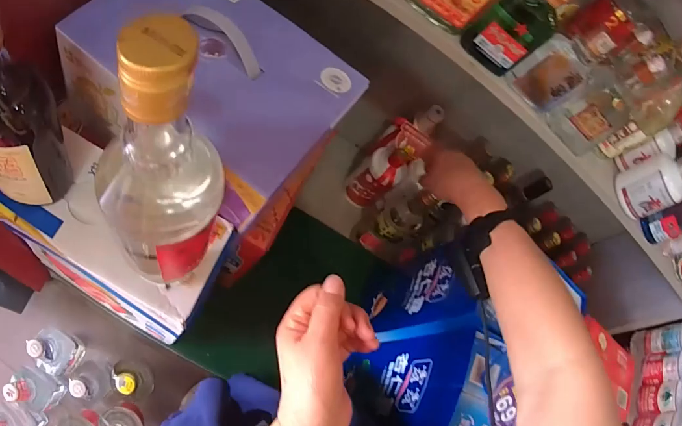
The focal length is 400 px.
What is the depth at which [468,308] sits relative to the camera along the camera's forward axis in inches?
17.67

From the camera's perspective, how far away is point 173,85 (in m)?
0.12

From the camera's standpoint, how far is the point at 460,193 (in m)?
0.41

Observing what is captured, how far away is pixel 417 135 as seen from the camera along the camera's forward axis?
0.74 meters

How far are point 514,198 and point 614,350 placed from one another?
370 mm

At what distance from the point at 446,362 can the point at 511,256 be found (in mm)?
169

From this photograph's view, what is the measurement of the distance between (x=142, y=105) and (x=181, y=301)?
0.23 meters

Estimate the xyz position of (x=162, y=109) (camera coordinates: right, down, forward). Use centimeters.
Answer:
(-6.5, -3.8, 13.2)

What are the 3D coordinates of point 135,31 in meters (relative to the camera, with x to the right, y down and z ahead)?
(-0.069, -0.062, 0.112)

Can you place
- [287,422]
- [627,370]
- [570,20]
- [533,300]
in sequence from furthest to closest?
[627,370] → [570,20] → [533,300] → [287,422]

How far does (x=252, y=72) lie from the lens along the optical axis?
327mm

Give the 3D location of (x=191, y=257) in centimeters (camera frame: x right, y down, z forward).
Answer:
(-10.6, 3.1, 26.8)

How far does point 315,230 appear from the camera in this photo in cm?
73.3

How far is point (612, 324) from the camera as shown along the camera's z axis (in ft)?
2.41

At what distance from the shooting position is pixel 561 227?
0.78m

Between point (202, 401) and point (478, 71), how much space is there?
0.44 meters

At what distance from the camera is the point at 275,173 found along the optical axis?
0.31m

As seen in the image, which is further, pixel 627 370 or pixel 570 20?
pixel 627 370

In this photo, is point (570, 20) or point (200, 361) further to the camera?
point (200, 361)

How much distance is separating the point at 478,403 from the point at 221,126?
0.41 m

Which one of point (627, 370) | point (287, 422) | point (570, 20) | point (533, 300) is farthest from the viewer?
point (627, 370)

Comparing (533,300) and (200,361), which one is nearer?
(533,300)

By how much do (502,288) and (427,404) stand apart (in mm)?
175
